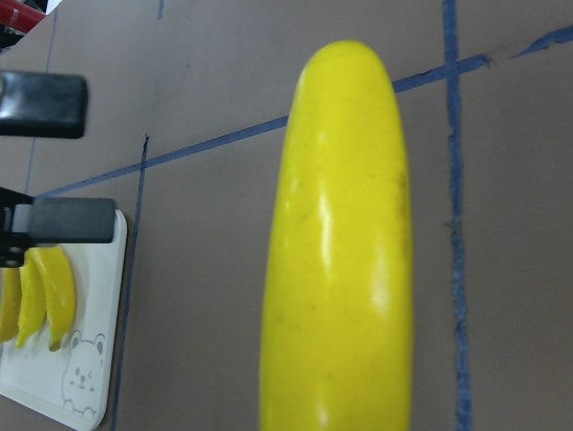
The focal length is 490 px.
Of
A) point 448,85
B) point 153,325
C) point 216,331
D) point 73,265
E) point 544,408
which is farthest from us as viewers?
point 73,265

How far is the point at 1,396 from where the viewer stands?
77.9 cm

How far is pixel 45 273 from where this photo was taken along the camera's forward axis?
25.91 inches

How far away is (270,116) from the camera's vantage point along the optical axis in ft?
1.508

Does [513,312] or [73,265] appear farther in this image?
[73,265]

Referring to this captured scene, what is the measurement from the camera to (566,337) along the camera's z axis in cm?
26.7

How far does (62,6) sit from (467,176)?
3.006ft

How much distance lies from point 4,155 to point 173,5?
1.996ft

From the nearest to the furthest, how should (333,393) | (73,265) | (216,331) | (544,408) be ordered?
(333,393)
(544,408)
(216,331)
(73,265)

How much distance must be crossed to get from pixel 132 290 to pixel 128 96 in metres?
0.276

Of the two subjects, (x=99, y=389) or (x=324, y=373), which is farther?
(x=99, y=389)

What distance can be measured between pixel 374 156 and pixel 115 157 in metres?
0.583

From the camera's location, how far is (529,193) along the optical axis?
292 mm

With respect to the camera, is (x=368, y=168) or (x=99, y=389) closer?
(x=368, y=168)

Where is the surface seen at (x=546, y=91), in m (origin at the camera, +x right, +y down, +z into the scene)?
(0.157, -0.075, 0.294)

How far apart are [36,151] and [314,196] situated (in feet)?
2.902

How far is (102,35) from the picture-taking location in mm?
773

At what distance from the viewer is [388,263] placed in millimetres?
129

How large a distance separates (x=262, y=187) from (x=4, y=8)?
3.399 ft

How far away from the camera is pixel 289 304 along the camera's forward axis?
5.23 inches

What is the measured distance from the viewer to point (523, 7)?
0.312 metres

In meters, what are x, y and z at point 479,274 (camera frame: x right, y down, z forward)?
(0.119, 0.037, 0.304)

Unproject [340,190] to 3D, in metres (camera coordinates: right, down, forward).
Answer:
(0.015, -0.007, 0.135)
